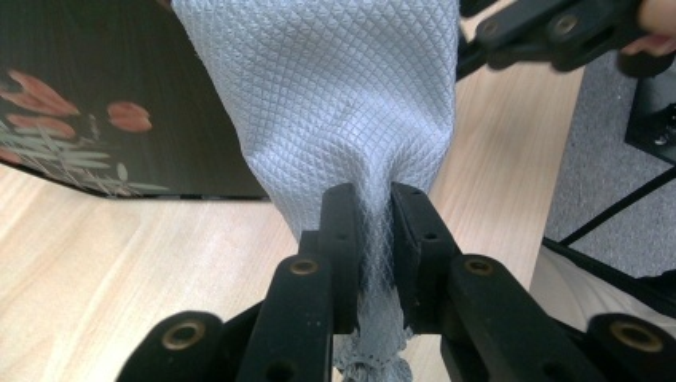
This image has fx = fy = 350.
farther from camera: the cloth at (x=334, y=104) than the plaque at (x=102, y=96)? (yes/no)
No.
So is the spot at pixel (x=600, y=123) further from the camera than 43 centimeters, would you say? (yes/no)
Yes.
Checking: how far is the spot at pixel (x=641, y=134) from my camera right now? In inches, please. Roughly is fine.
I'd estimate 42 inches.
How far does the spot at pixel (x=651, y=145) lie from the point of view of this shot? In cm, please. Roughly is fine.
105 centimeters, roughly.
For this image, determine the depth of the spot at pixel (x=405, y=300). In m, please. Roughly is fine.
Roughly 0.08 meters.
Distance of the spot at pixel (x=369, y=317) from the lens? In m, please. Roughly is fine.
Around 0.09 meters.
